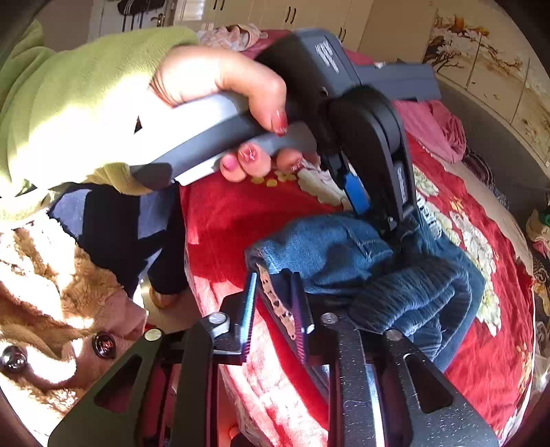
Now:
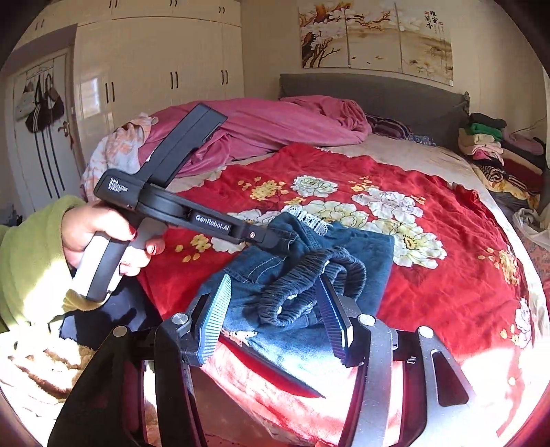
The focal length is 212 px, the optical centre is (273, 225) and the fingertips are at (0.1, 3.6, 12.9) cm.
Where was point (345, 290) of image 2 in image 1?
[440, 320]
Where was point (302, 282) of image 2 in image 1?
[419, 295]
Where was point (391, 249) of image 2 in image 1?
[482, 295]
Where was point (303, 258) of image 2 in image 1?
[422, 259]
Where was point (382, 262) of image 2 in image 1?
[472, 304]
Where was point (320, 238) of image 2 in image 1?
[433, 241]
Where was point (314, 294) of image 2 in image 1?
[421, 314]
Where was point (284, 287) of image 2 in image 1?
[404, 291]
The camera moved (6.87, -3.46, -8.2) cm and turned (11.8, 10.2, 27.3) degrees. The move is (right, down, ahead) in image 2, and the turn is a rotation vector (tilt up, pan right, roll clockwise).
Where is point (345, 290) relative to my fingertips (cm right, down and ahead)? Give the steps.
Match in image 1: (440, 320)
Lens distortion: too large to triangulate
Estimated depth ≈ 22.7 cm
Right of the camera ≈ 8.3 cm
Down from the camera ≈ 7.4 cm
From the fingertips = (right, down, depth) - fingertips = (8.3, 7.4, 22.7) - (0.1, 3.6, 12.9) = (8.2, 3.8, 9.8) cm
Would the fingertips close on that exact spot? no
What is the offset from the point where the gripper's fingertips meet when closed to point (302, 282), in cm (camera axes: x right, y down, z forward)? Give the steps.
Match in image 1: (419, 295)
Lens distortion: too large to triangulate
Estimated depth ≈ 19.7 cm
Right of the camera ≈ 2.8 cm
Down from the camera ≈ 5.5 cm
From the fingertips = (right, down, depth) - fingertips = (2.8, 5.5, 19.7) - (0.1, 3.6, 12.9) = (2.7, 1.9, 6.8) cm
Would the fingertips close on that exact spot? no
